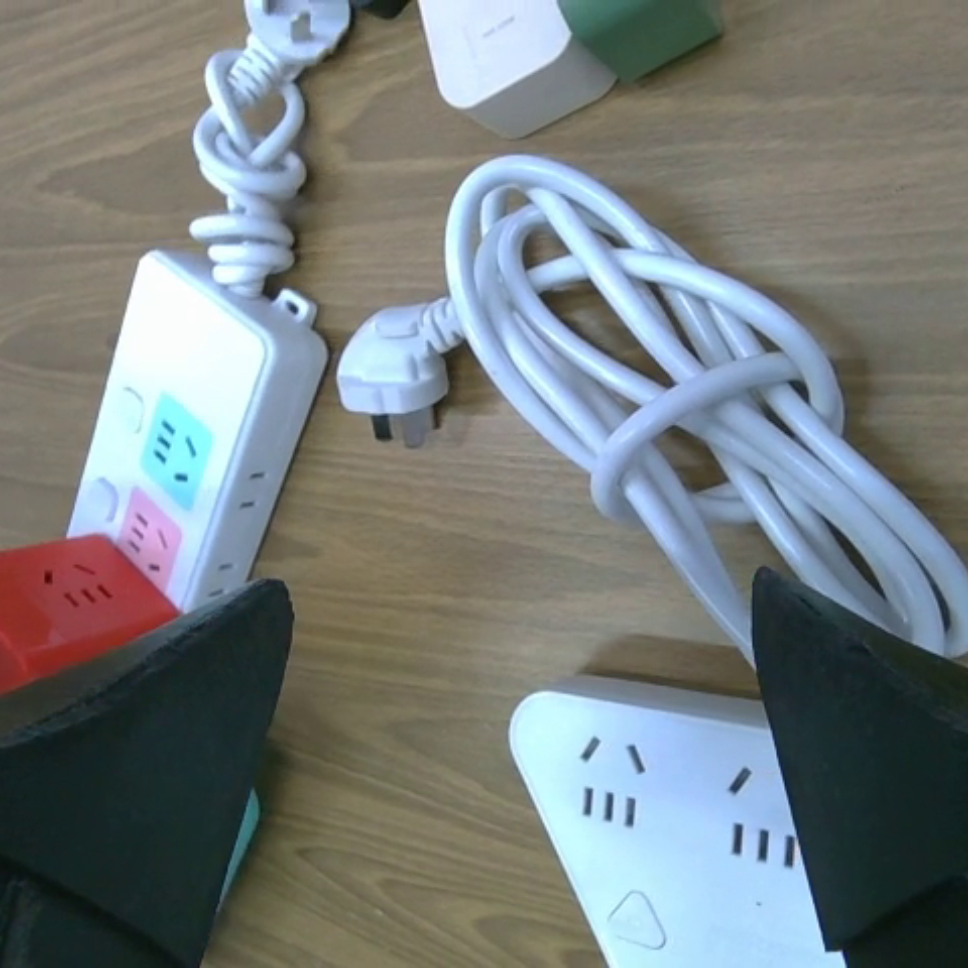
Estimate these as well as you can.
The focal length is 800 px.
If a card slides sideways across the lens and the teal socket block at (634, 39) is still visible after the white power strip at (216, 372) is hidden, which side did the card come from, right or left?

left

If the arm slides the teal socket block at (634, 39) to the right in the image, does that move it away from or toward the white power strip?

away from

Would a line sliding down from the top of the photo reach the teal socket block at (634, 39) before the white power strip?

yes

